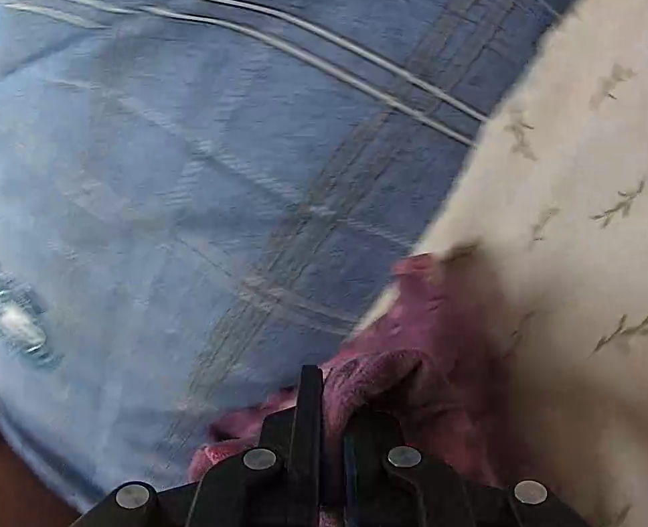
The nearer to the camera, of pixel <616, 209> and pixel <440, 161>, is pixel <616, 209>.
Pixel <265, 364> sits 29 centimetres from the camera.
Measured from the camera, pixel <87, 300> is 30 centimetres away.
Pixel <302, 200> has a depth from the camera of 22 centimetres.
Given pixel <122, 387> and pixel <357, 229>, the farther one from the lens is pixel <122, 387>.
